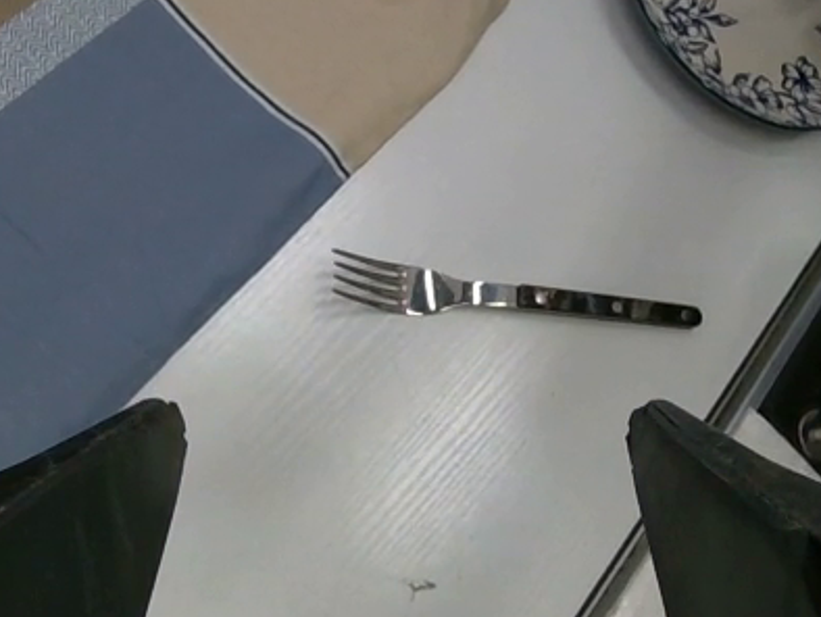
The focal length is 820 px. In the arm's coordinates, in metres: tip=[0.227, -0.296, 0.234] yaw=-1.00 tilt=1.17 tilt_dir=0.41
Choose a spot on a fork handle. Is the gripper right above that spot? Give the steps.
Fork handle: pixel (530, 297)
Spot straight below the gripper: (245, 479)
Offset right in the picture ≈ 0.135 m
Offset up in the picture ≈ 0.092 m
Picture right, in the arm's axes = (cos(yaw), sin(yaw)) = (cos(-1.00), sin(-1.00)) = (0.540, -0.841)
Picture up, in the arm's axes = (-sin(yaw), cos(yaw)) = (0.841, 0.540)
Move = offset right × picture right + offset up × picture up = 0.135 × (0.540, -0.841) + 0.092 × (0.841, 0.540) = (0.150, -0.064) m
New position = tip + move = (0.227, -0.296) + (0.150, -0.064) = (0.377, -0.360) m
Distance to move = √(0.150² + (-0.064)²) = 0.163 m
Lined up (within 0.02 m)? 0.163 ≥ 0.02, so no
